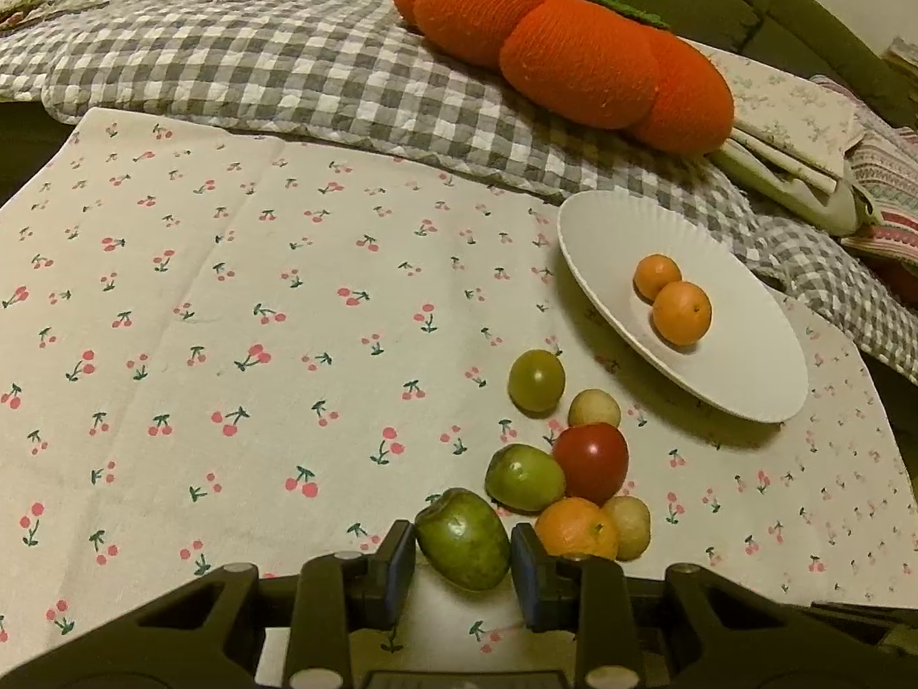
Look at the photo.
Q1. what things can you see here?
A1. there's a white plate, some small round fruits in different colours, a patterned cloth, a checked quilted fabric, a plush orange thing, some folded fabrics and a black gripper.

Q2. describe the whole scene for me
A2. a black gripper is reaching in over a pale cloth with a small cherry print, where a little cluster of green, red, orange and pale round fruits sits. a white plate with two orange fruits on it is off to the right. behind that there's a grey and white checked quilted fabric with a big orange plush thing and some folded fabrics on it.

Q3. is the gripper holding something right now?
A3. yes, it has a green fruit between its jaws.

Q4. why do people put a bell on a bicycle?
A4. to warn others they're coming

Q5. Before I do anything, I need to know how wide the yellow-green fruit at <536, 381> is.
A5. For the yellow-green fruit at <536, 381>, the width is 28 mm.

